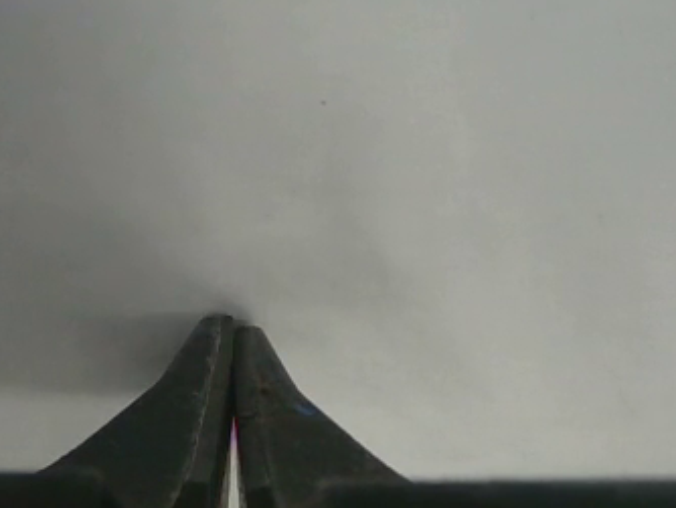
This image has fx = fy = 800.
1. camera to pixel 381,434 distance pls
176 millimeters.
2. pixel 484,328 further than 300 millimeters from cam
No.
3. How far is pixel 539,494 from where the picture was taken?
35 millimeters.
